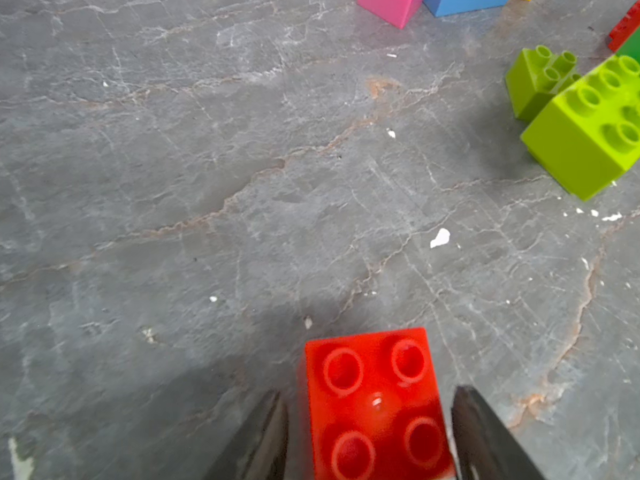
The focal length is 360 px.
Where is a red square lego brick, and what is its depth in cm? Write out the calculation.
Location: (380, 445)
Opposite edges: (311, 426), (441, 410)
Size in the image = sqrt((441 - 311)**2 + (426 - 410)**2) = 131 px
True size ~ 3.0 cm
Depth = focal length * true size / size in the image = 360 * 3.0 / 131 = 8.2 cm
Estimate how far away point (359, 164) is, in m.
0.16
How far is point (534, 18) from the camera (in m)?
0.26
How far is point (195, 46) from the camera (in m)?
0.17
